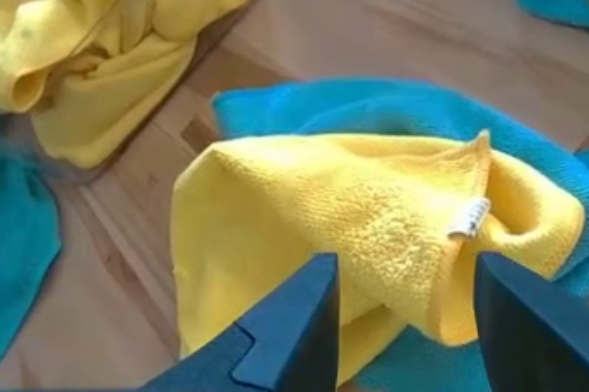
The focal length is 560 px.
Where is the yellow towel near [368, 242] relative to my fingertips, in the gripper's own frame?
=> Left by 0.008 meters, down by 0.050 meters and forward by 0.112 meters
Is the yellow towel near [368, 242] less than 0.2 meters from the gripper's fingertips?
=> Yes
